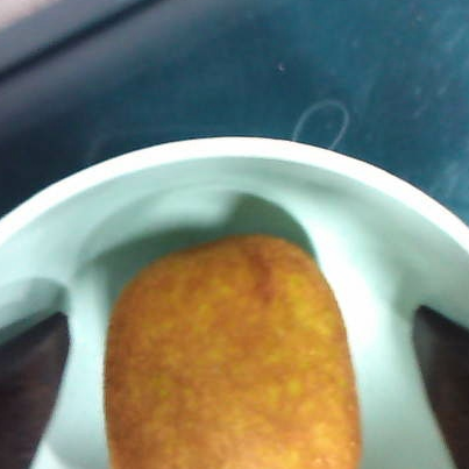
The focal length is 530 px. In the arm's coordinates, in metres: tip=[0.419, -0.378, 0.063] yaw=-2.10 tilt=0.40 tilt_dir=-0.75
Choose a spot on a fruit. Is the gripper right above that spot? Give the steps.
Fruit: at (234, 360)
Going straight down, the gripper lands at: (248, 324)
Error right in the image ≈ -0.005 m
Error up in the image ≈ -0.002 m
Image right, in the arm's axes = (cos(yaw), sin(yaw)) = (cos(-2.10), sin(-2.10)) = (-0.505, -0.863)
Image up, in the arm's axes = (-sin(yaw), cos(yaw)) = (0.863, -0.505)
Move = error right × image right + error up × image up = -0.005 × (-0.505, -0.863) + (-0.002) × (0.863, -0.505) = (0.001, 0.005) m
Goal = tip + move = (0.419, -0.378) + (0.001, 0.005) = (0.420, -0.373) m
Length of the move = √(0.001² + 0.005²) = 0.005 m
Lined up (within 0.02 m)? 0.005 < 0.02, so yes
